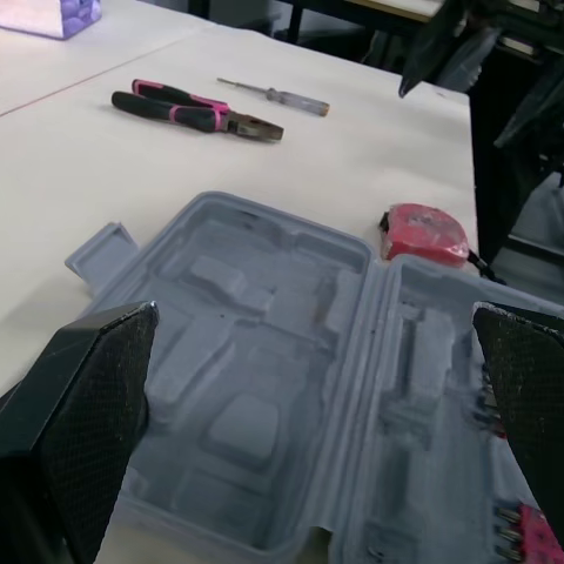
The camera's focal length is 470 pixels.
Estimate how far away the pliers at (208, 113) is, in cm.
42.1
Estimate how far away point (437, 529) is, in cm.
17.5
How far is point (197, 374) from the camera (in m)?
0.206
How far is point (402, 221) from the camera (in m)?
0.336
